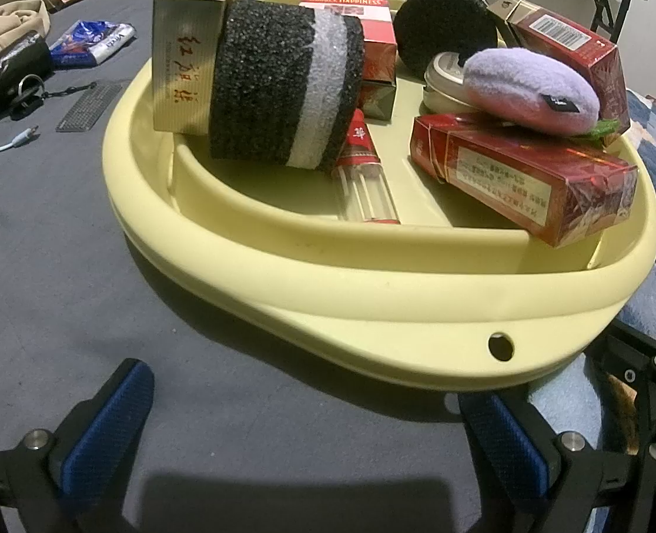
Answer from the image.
What's the z-distance of the point at (233, 285) from the camera? Answer in a sentence. The point at (233, 285) lies at roughly 8.0 centimetres from the camera.
how much further back is the point at (20, 91) compared to the point at (173, 428)
Answer in a sentence. How much farther the point at (20, 91) is than the point at (173, 428) from the camera: 6.8 centimetres.
How much farther off is the point at (43, 145) than the point at (223, 339)? Answer in a sentence. With the point at (223, 339) set to zero depth, the point at (43, 145) sits at 4.3 centimetres.
Depth reading at the point at (572, 288)? Answer in a sentence. Measured from the camera, the point at (572, 288) is 8.3 centimetres away.
What is the depth value of the point at (214, 468)? Answer in a sentence. From the viewpoint of this photo, the point at (214, 468) is 8.3 centimetres away.
